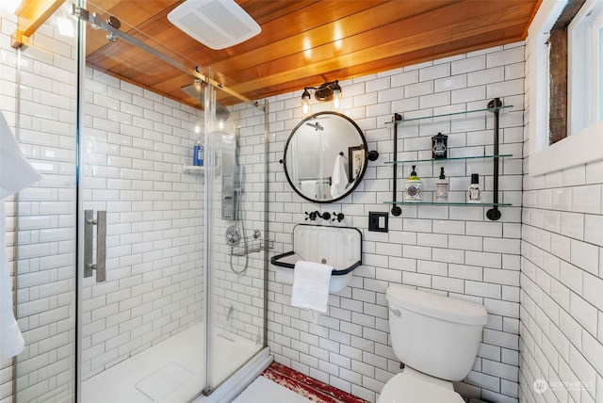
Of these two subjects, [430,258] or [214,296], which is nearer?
[430,258]

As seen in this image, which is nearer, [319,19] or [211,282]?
[319,19]

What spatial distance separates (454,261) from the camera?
1.44 metres

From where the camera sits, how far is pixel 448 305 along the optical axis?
4.35 feet

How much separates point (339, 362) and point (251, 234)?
1174mm

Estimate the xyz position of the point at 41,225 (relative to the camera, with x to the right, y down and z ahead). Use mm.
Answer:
(-1377, 127, 1298)

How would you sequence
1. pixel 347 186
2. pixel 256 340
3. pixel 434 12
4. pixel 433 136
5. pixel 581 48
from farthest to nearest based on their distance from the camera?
pixel 256 340 → pixel 347 186 → pixel 433 136 → pixel 434 12 → pixel 581 48

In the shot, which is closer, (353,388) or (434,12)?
(434,12)

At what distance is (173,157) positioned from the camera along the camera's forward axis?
2025mm

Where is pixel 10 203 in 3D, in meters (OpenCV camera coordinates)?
(-1.53, 0.01, 1.29)

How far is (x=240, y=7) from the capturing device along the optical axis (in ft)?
3.68

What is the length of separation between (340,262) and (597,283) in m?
1.24

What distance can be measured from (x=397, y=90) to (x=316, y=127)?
61 cm

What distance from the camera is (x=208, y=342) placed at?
1.77 m

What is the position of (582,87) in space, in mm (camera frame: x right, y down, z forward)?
(1059, -431, 921)

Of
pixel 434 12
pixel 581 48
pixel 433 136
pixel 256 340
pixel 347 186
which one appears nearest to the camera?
pixel 581 48

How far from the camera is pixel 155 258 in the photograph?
2006mm

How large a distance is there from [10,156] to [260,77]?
4.84 ft

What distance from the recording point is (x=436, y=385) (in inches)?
48.5

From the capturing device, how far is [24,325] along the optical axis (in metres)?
1.26

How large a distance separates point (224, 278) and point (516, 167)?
203 cm

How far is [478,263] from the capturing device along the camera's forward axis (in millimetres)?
1392

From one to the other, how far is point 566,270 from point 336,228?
117 cm
